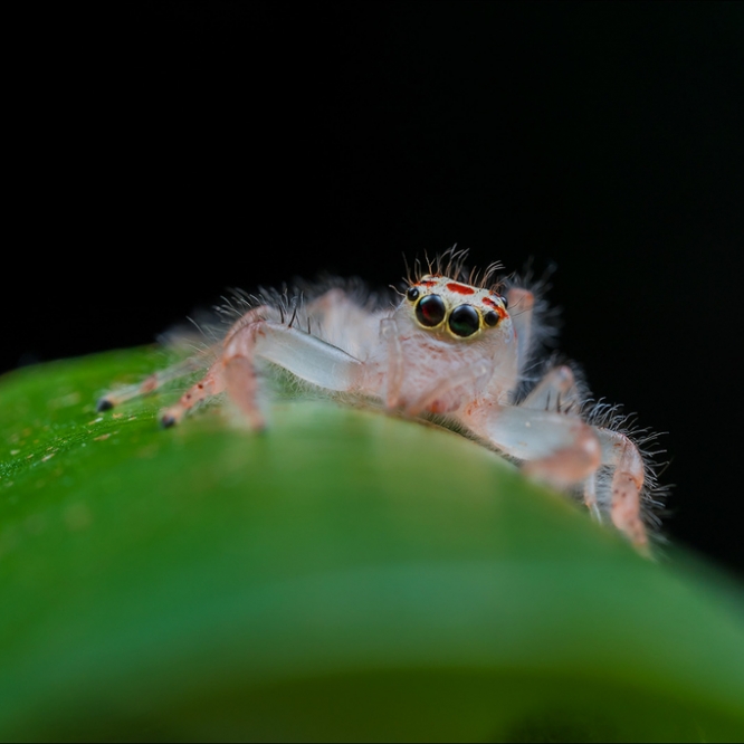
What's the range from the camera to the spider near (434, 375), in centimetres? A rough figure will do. 3 cm
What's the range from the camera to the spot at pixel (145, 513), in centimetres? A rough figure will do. 2 cm
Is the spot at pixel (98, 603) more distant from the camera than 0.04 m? no
